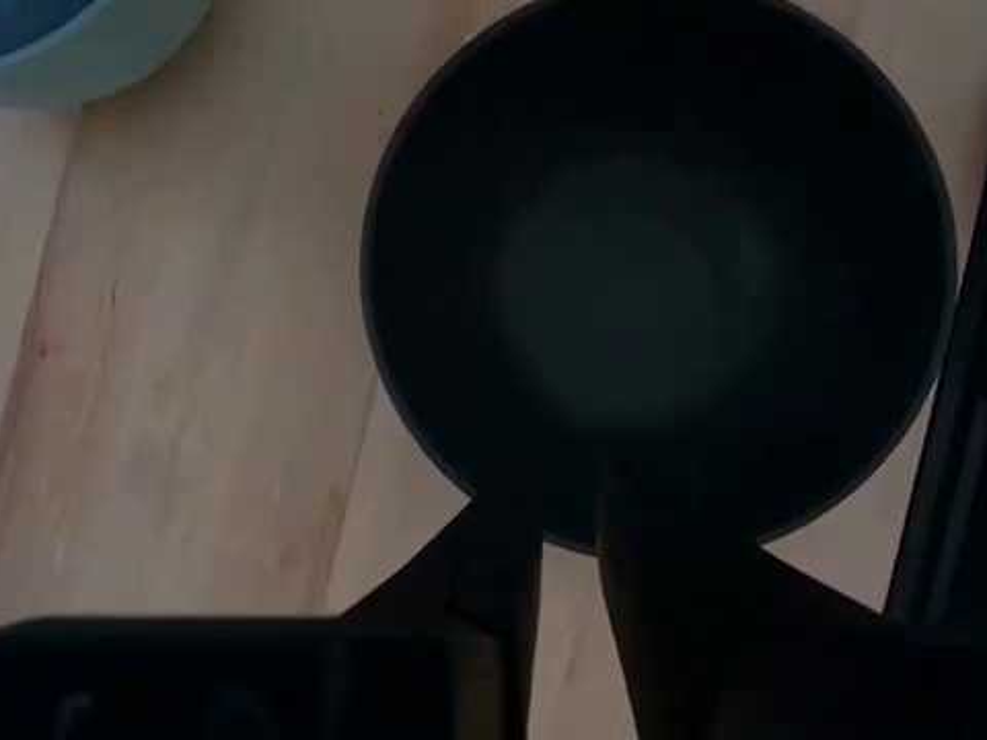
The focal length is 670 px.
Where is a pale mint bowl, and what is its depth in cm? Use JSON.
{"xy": [120, 40], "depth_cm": 19.3}
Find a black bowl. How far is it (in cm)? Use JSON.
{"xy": [659, 229], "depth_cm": 23.5}
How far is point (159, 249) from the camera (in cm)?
25.4
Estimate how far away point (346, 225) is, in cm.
25.4
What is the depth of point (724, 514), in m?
0.19
